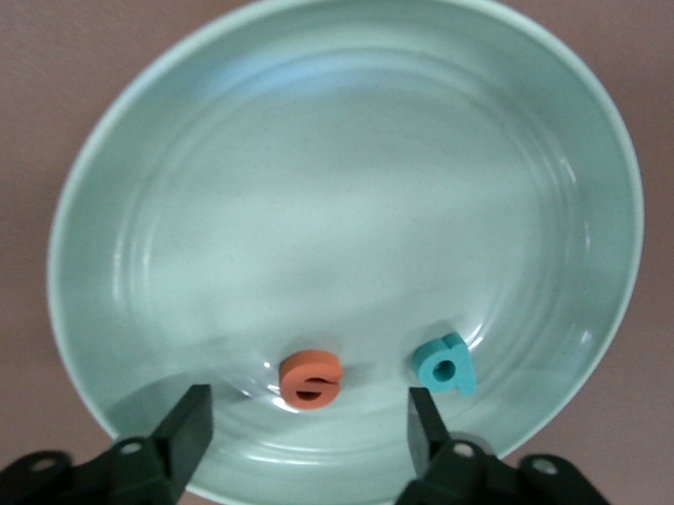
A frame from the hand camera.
Question: Which one is deeper in the image, the point at (72, 429) or the green plate near (159, 188)? Reply in plain English.
Answer: The point at (72, 429) is deeper.

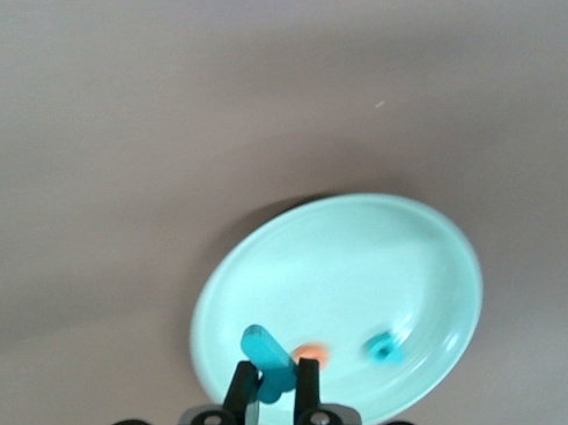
Question: Which one is deeper in the image, the point at (16, 164) or the point at (452, 368)? Reply in plain English.
Answer: The point at (452, 368) is deeper.

